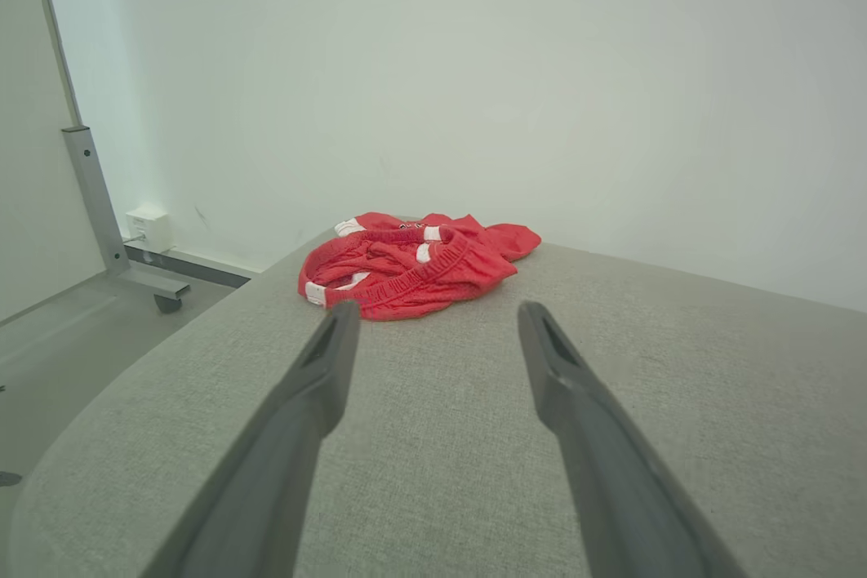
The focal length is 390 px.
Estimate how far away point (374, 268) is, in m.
0.373
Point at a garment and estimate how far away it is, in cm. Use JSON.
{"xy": [411, 265], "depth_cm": 36.8}
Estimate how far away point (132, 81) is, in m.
0.815
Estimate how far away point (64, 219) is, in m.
0.737
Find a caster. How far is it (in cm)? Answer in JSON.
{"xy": [168, 304], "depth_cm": 87.7}
